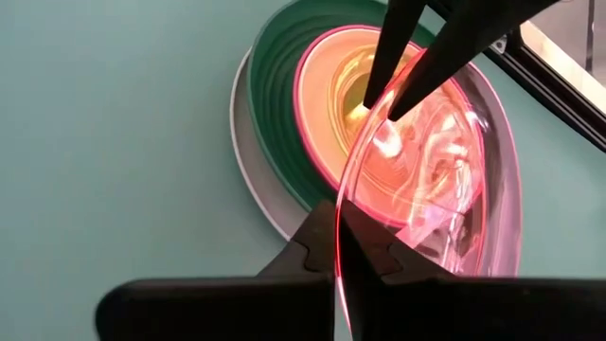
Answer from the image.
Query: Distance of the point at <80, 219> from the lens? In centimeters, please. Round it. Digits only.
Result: 19
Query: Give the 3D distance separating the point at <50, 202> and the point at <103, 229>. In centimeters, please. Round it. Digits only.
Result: 3
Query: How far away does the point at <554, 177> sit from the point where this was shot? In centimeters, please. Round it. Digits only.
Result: 39
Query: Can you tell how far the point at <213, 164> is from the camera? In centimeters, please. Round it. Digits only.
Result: 23
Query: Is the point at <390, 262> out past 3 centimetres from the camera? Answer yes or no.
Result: Yes
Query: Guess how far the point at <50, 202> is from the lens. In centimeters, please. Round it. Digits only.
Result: 19
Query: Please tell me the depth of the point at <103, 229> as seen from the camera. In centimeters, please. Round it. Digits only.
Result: 19
